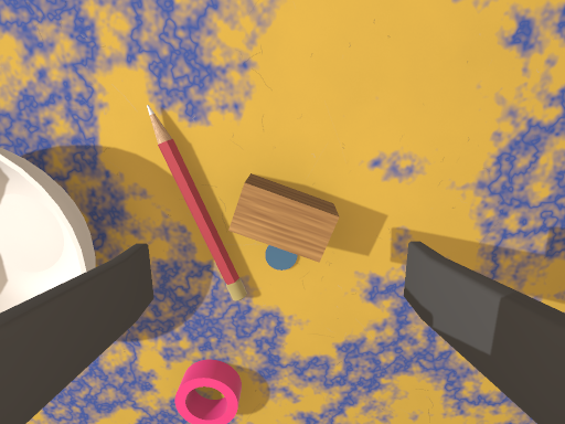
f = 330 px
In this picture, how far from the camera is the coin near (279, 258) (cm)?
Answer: Looks like 23.5 cm.
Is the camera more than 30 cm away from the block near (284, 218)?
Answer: No
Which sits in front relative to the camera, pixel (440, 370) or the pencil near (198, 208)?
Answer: Should be the pencil near (198, 208).
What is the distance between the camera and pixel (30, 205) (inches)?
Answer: 9.0 in, roughly.
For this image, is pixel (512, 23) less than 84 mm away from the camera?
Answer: No
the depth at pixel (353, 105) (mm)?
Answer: That's 206 mm.
